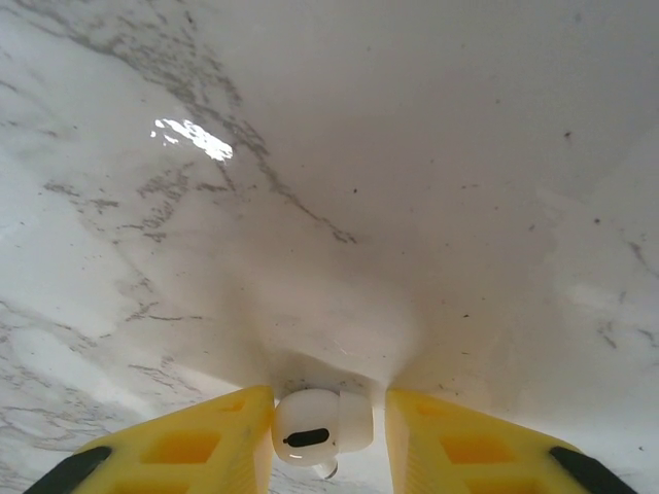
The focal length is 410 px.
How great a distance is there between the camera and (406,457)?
7.3 cm

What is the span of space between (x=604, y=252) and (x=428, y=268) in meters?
0.026

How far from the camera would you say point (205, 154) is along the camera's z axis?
0.060 metres

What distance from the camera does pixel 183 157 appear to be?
6.1 centimetres

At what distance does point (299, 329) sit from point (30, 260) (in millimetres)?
55

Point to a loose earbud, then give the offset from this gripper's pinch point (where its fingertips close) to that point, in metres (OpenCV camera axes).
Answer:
(309, 432), offset (-0.004, 0.001, -0.012)

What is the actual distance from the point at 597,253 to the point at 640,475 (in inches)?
2.83

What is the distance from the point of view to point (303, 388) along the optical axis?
9.3 centimetres

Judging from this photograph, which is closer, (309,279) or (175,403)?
(309,279)

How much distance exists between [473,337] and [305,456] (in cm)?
4.1

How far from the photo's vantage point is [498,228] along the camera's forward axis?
6.1 centimetres

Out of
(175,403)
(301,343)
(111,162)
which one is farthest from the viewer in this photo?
(175,403)

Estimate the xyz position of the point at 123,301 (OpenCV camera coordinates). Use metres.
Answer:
(-0.042, 0.010, 0.083)

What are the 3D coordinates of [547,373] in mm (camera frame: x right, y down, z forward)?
(43, 24, 79)

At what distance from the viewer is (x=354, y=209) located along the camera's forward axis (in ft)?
0.205

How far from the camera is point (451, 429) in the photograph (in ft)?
0.228

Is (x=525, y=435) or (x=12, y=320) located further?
(x=12, y=320)

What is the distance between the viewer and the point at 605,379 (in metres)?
0.078
